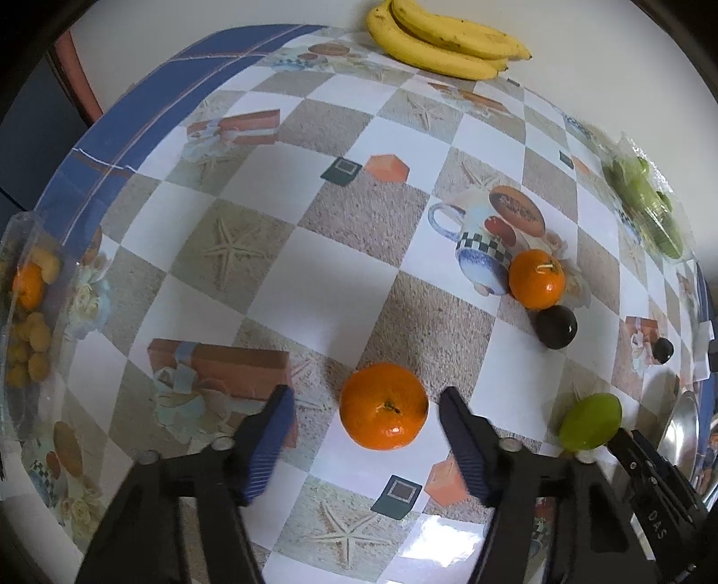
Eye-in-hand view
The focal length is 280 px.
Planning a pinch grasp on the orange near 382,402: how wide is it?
3.8 cm, roughly.

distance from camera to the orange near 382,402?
Maybe 10.6 cm.

